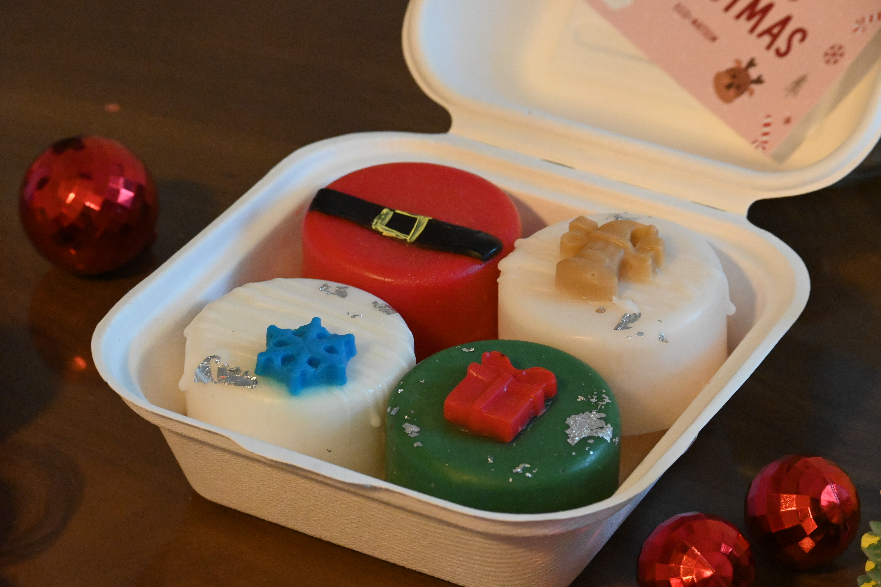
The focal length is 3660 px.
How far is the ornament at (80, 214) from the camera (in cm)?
105.7
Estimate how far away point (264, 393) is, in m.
0.955
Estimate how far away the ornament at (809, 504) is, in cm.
94.0
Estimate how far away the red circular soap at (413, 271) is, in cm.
102.4
